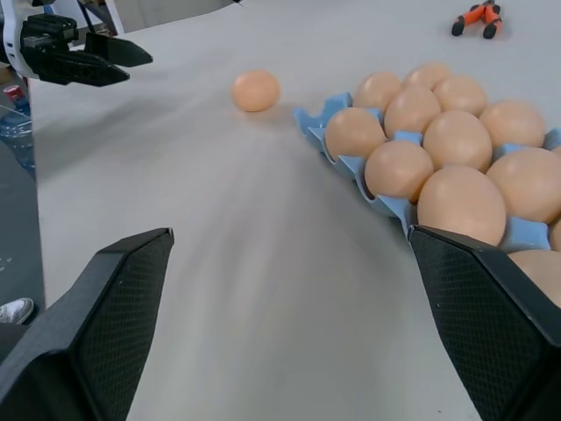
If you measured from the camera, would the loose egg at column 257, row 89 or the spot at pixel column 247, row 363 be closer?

In the comparison between the loose egg at column 257, row 89 and the spot at pixel column 247, row 363, the closer to the camera is the spot at pixel column 247, row 363.

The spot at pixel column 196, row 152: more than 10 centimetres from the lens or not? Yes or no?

Yes

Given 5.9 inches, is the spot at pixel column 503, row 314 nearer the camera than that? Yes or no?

Yes

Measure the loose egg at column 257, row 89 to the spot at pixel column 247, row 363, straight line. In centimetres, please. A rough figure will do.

The straight-line distance between the loose egg at column 257, row 89 and the spot at pixel column 247, row 363 is 25 centimetres.

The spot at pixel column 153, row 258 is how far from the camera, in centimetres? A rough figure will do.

Seen from the camera, the spot at pixel column 153, row 258 lies at a depth of 9 centimetres.

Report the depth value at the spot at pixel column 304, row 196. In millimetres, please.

The z-distance from the camera to the spot at pixel column 304, row 196 is 253 millimetres.

